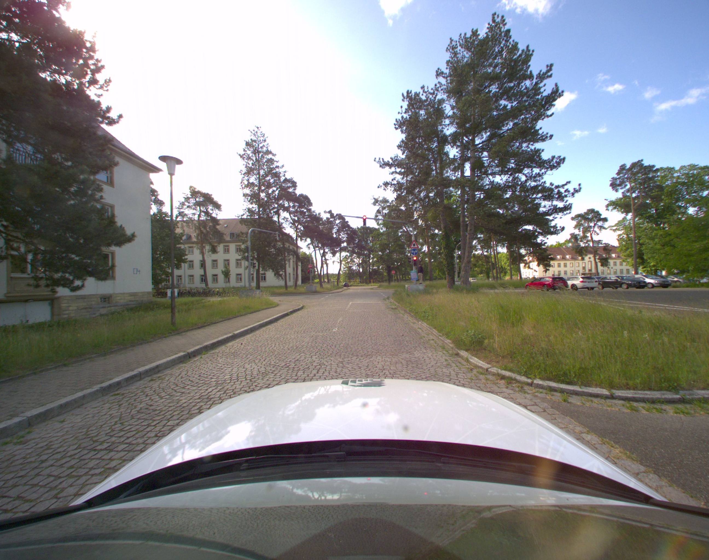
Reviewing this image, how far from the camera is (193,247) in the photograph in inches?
2519

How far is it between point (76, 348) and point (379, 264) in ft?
156

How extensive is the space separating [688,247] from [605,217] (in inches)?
2922

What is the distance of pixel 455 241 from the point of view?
172 ft

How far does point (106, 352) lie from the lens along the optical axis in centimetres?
577

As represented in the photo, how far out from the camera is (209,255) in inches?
2516

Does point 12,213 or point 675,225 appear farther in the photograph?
point 675,225

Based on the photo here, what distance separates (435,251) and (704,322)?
132 ft

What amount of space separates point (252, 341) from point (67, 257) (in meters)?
9.93

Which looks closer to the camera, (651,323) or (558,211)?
(651,323)

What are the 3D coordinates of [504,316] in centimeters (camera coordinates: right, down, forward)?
(363, 94, 663)

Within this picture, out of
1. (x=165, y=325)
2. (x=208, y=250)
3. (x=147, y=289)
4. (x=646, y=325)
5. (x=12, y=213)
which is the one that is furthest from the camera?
(x=208, y=250)

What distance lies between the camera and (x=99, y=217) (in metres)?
9.73

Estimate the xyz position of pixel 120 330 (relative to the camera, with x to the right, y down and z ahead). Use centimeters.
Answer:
(-652, 140, 725)

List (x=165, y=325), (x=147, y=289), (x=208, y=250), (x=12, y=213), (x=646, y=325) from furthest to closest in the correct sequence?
(x=208, y=250)
(x=147, y=289)
(x=12, y=213)
(x=165, y=325)
(x=646, y=325)

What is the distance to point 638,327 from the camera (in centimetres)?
530

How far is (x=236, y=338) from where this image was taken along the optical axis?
8092 mm

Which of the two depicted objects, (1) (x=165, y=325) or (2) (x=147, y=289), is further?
(2) (x=147, y=289)

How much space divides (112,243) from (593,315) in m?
15.5

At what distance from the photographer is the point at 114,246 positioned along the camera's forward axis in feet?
32.5

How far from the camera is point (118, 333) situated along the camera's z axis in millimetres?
6903

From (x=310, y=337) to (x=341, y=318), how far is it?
3.45 meters

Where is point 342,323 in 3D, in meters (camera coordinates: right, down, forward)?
(-0.64, 1.63, 9.82)
